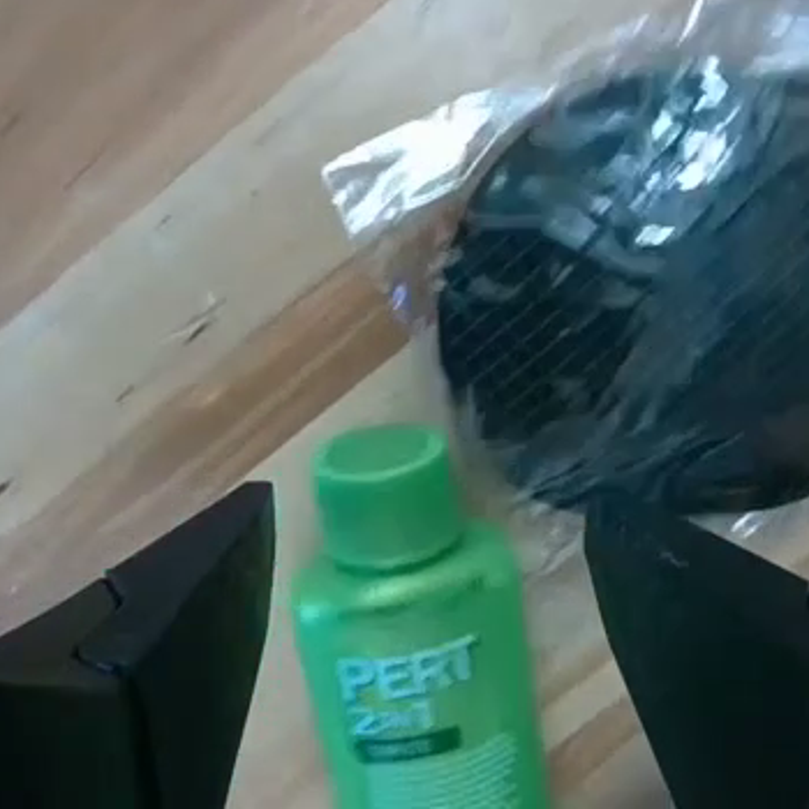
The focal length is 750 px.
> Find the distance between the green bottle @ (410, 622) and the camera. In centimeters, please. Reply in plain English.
That's 11.3 cm.
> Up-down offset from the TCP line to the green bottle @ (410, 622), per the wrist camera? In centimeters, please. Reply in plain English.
I'd say 1.5 cm down.
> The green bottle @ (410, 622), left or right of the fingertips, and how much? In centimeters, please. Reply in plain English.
Approximately 0.3 cm to the left.
